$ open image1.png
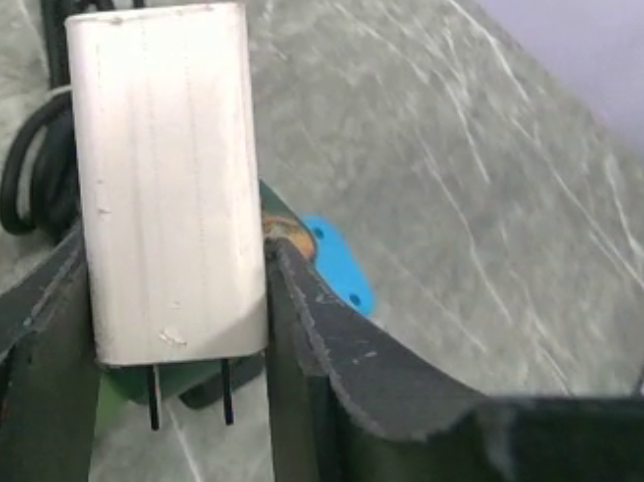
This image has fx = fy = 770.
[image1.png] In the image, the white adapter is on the left.
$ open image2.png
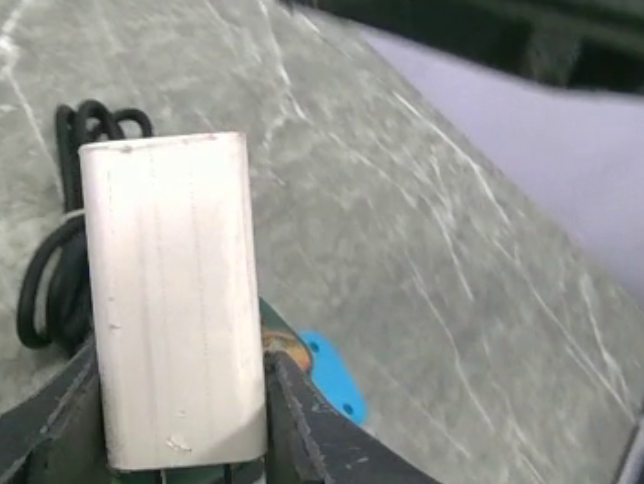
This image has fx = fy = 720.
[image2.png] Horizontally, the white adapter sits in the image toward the left.
